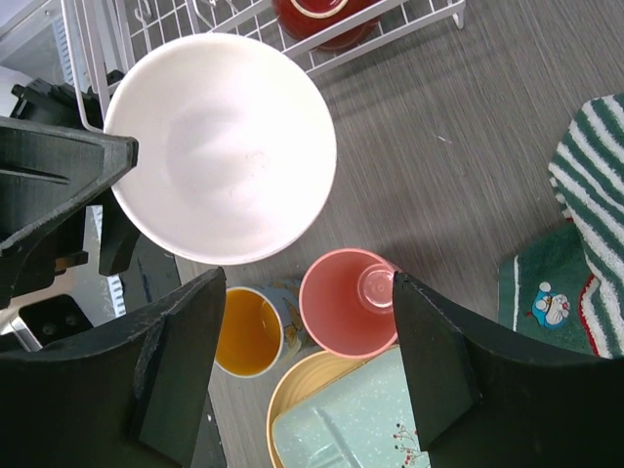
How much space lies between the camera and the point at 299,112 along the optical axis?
214mm

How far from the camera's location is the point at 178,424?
0.100 m

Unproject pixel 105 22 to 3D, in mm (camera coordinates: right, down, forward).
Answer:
(-317, -325, 583)

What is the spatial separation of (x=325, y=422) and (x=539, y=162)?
346 millimetres

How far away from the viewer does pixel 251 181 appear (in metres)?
0.227

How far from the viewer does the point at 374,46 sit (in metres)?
0.388

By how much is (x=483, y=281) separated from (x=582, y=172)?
0.431 ft

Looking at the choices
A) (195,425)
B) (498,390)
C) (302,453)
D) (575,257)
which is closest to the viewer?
(498,390)

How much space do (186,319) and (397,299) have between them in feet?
0.243

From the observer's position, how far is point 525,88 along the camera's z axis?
0.376 metres

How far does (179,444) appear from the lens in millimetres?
101

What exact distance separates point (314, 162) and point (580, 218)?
237 mm

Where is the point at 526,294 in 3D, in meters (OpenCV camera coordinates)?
(0.200, 0.056, 0.353)

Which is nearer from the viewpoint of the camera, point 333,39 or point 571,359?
point 571,359

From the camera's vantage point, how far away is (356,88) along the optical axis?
440 mm

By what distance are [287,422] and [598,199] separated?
0.374 metres

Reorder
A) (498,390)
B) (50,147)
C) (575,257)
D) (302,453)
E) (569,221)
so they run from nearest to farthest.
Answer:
(498,390)
(50,147)
(575,257)
(569,221)
(302,453)

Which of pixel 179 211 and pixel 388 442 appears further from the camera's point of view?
pixel 388 442

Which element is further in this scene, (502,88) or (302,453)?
(302,453)

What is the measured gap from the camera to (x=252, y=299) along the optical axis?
16.94 inches

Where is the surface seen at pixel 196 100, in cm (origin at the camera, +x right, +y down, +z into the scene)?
(-6.4, -7.4, 21.2)

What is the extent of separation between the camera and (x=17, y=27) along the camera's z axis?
2.201 ft
